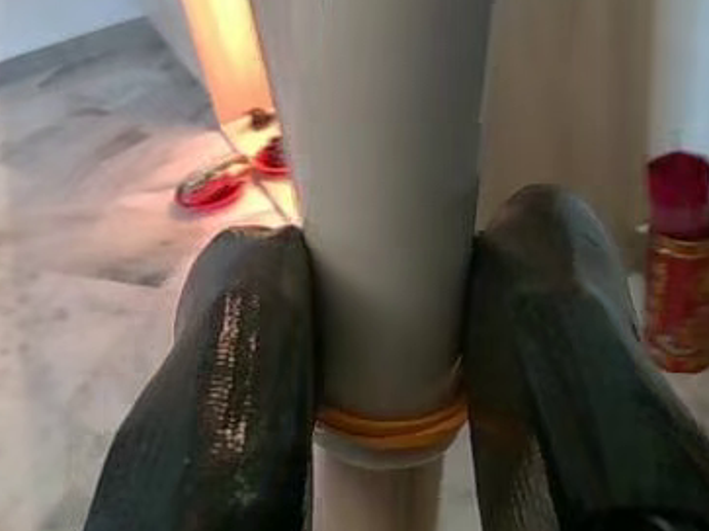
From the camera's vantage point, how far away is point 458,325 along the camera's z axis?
93mm

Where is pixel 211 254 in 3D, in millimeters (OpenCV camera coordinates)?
(-17, -1, 94)

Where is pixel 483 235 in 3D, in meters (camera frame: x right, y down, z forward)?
(0.015, -0.004, 0.094)

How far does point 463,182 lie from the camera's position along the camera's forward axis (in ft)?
0.278

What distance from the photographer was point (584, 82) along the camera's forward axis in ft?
3.241

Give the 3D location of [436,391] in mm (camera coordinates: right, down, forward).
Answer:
(10, 15, 96)

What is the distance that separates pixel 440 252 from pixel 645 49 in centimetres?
101.5

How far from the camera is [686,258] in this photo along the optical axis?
3.087ft

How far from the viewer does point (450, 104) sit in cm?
7.8

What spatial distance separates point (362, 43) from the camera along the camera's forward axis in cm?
7.2

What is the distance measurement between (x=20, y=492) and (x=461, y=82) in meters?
1.148

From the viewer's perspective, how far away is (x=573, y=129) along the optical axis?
102.2cm

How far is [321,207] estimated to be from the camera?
8.4 cm

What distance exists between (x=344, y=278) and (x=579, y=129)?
0.999 m

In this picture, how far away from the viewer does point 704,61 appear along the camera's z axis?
0.941 metres
